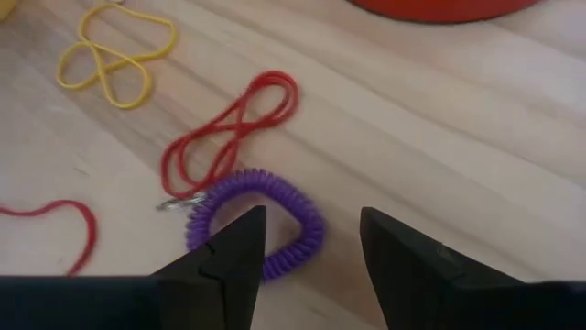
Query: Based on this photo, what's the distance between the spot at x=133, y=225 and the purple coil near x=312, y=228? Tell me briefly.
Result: It comes to 8.5 centimeters.
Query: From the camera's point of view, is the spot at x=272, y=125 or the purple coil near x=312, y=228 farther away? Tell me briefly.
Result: I think the spot at x=272, y=125.
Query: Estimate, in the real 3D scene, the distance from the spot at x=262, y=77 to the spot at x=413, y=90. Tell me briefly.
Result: It comes to 7.1 centimeters.
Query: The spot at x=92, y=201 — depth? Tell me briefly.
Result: The depth is 14.6 centimeters.
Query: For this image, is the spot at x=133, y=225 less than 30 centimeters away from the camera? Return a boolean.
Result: True
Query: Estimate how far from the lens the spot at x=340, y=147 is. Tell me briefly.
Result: About 13.1 centimeters from the camera.
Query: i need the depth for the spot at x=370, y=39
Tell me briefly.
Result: Looks like 14.4 centimeters.
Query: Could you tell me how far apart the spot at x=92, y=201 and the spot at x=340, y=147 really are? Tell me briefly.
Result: About 12.4 centimeters apart.
